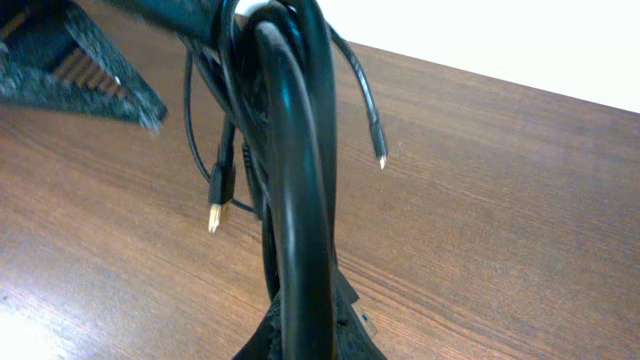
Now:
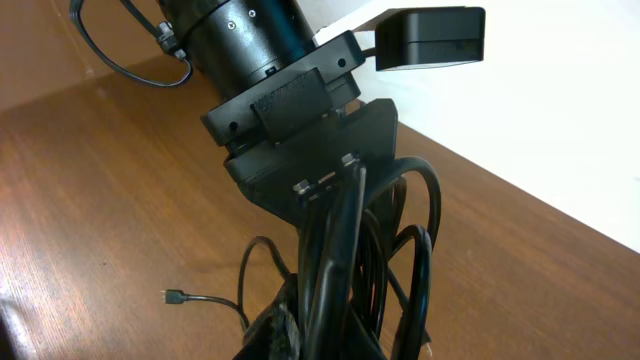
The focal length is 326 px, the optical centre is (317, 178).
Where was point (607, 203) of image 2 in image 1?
[517, 50]
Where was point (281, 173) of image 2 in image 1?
moved
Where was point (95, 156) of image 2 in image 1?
out of view
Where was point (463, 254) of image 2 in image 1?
[395, 147]
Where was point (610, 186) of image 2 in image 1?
[516, 31]
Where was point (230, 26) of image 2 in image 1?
out of view
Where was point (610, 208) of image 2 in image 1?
[520, 55]
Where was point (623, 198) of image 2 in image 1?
[529, 40]
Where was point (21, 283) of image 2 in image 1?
out of view
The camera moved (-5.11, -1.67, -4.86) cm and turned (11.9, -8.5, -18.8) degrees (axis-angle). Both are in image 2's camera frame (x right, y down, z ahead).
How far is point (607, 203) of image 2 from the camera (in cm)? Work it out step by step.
In image 1: (517, 50)
Lens distortion: small
Corrected for the turn = (517, 50) rotated by (-11.9, 8.5, 18.8) degrees = (603, 195)
Shift in y = 195 - 203 = -8 px, too small to triangulate
Estimated depth ≈ 51.6 cm
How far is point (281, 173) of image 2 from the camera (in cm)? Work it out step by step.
In image 1: it moved, so can't triangulate
Estimated depth ≈ 11.7 cm
